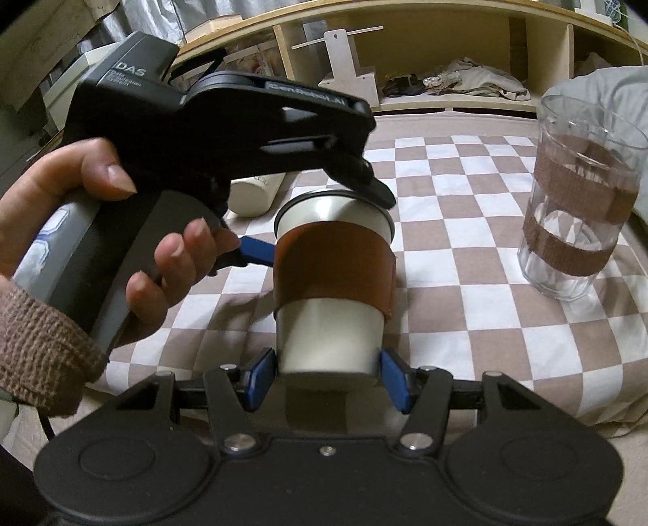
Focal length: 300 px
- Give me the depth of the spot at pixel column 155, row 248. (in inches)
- 4.6 in from the camera.
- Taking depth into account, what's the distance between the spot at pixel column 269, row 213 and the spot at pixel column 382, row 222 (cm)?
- Estimated: 19.9 cm.
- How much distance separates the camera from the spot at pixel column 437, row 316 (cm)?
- 20.0 cm.
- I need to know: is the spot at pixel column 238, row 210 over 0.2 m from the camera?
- yep
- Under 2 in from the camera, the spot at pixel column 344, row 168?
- nope
